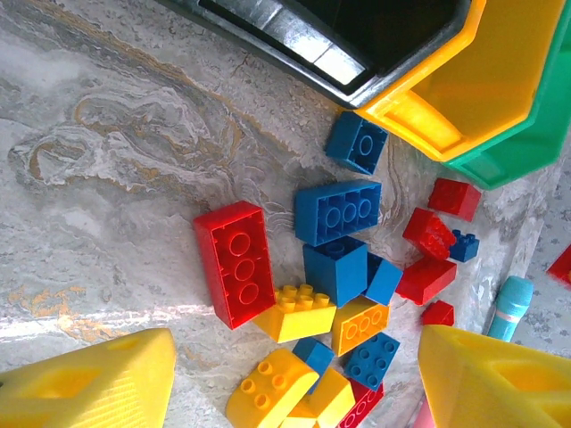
Question: What's the sideways correction so the jaws line up with the red lego at pixel x=230, y=232? Round it.
Answer: Roughly 3cm left.

Question: What's the approach-axis offset to the red lego at pixel x=230, y=232 from the fingertips? Round it.
Answer: 9cm more.

Question: Quick one: fingertip distance to the yellow brick at pixel x=302, y=312? Round it.
Answer: roughly 13cm

